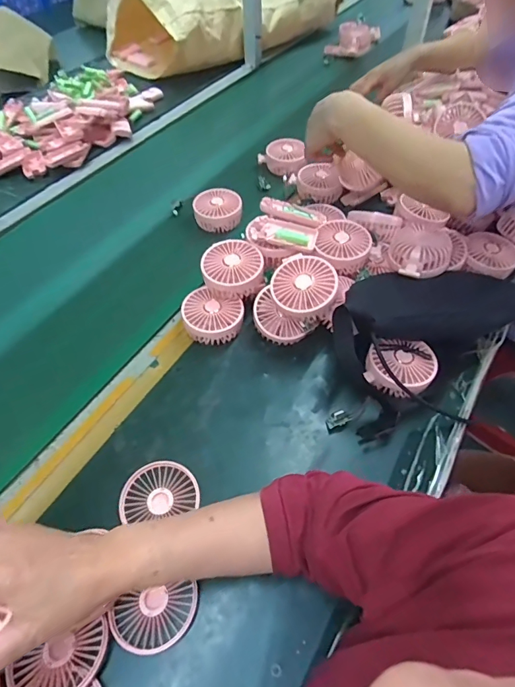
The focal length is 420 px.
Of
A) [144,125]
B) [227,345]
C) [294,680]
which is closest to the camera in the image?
[294,680]

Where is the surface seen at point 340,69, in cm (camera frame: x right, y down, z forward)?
(25.3, -83.9, 126.9)

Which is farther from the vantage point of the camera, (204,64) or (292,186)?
(204,64)

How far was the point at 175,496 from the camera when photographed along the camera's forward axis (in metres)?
0.487

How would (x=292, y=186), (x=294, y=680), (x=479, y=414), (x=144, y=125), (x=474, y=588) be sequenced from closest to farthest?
(x=474, y=588) → (x=294, y=680) → (x=292, y=186) → (x=144, y=125) → (x=479, y=414)

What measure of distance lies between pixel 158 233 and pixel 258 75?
2.746 ft

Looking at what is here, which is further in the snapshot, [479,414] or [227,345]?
[479,414]

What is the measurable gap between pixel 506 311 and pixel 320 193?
0.390 metres

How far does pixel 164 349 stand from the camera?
0.606m

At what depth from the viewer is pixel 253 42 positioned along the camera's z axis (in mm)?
1218

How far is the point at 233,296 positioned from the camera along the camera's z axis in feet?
1.974

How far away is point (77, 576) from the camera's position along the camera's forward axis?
31.6 cm

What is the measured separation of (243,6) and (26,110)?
668 millimetres

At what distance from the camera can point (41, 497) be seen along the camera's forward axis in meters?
0.477

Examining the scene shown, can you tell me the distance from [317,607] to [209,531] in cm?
15.2

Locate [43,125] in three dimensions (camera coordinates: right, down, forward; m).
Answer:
(-0.497, -0.507, 0.966)

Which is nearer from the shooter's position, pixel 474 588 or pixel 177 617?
pixel 474 588

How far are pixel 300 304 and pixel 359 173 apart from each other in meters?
0.355

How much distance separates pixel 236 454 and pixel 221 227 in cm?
43.4

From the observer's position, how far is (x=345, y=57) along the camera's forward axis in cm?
129.4

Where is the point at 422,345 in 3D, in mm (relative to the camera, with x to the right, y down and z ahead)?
(225, 2, 567)

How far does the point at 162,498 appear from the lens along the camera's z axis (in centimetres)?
48.2

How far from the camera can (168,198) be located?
81.4 centimetres
